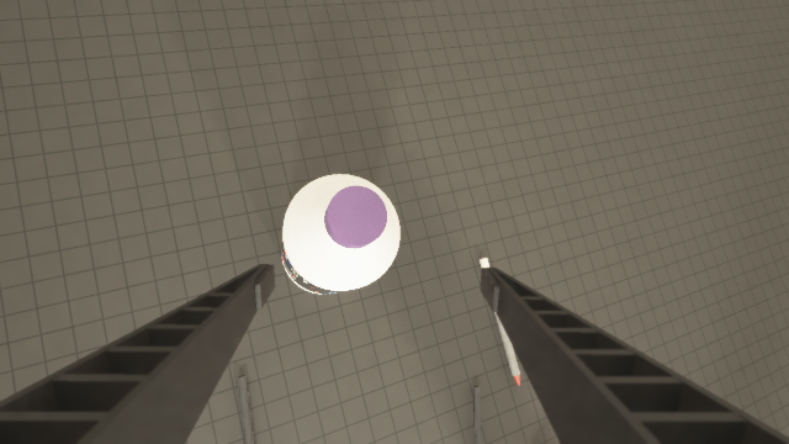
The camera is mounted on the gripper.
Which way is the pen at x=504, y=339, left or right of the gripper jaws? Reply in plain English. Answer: Measured against the claw, the pen at x=504, y=339 lies right.
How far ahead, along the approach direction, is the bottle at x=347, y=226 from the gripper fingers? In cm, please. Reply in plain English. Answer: The forward distance from the fingertips along the gripper's pointing direction to the bottle at x=347, y=226 is 6 cm.
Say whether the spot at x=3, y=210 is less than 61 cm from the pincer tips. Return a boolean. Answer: true
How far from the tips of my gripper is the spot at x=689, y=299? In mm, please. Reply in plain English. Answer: The spot at x=689, y=299 is located 439 mm from the end effector's fingertips.
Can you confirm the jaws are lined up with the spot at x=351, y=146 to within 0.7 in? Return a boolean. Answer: false
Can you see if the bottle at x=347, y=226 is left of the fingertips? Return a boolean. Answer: true
